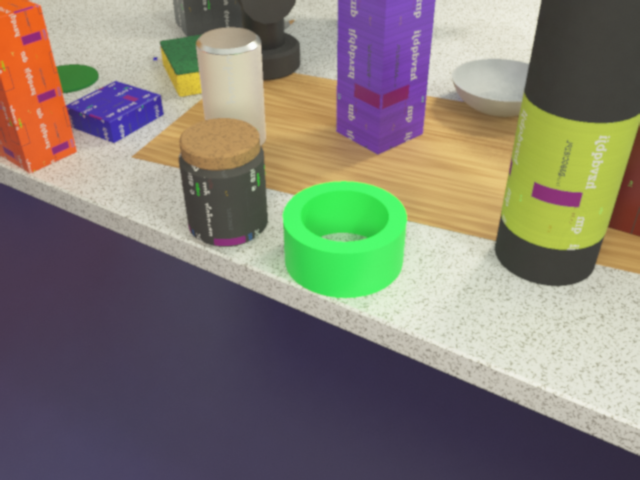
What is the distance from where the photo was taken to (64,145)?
0.760 metres

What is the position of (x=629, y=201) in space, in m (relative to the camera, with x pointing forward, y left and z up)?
(0.634, -0.281, 0.035)

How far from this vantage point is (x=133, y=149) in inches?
30.78

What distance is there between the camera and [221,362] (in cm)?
155.1

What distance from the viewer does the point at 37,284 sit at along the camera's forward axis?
1.763 m

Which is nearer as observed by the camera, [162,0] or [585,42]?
[585,42]

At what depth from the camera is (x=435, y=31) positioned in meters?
1.060

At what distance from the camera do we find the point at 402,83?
737mm

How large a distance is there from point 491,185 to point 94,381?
109.5 centimetres

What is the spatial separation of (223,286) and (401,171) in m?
1.083

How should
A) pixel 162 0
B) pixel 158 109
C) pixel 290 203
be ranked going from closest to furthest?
pixel 290 203, pixel 158 109, pixel 162 0

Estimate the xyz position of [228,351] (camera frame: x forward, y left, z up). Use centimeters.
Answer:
(157.8, 20.7, -25.2)

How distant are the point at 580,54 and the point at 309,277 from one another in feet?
0.875

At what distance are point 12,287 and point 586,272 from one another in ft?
5.037

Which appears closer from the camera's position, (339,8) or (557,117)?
(557,117)

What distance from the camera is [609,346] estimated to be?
53.9 centimetres

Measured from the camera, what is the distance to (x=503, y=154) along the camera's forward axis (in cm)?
76.8
